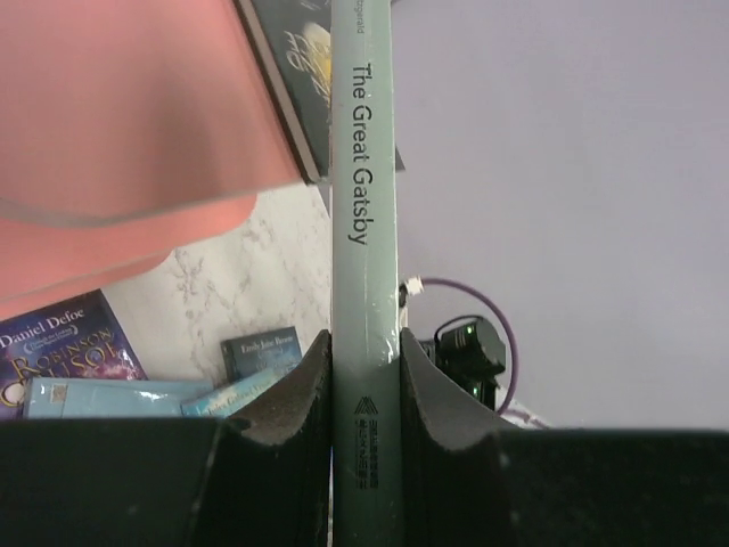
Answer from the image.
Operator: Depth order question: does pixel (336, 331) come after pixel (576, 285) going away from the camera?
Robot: nope
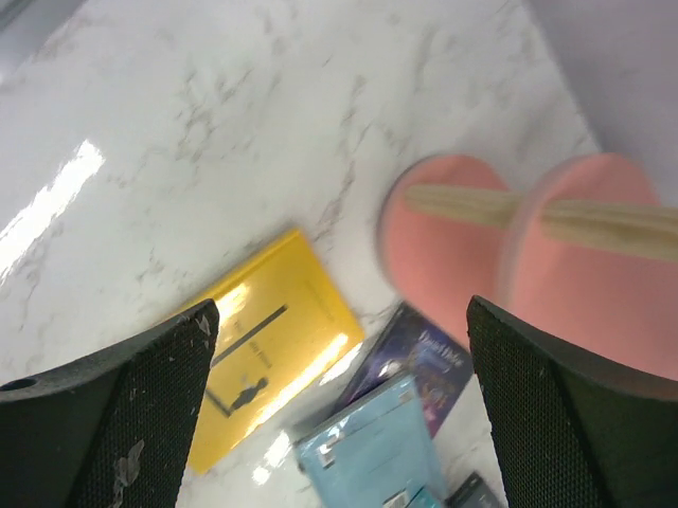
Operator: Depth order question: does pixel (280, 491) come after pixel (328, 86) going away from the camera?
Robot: yep
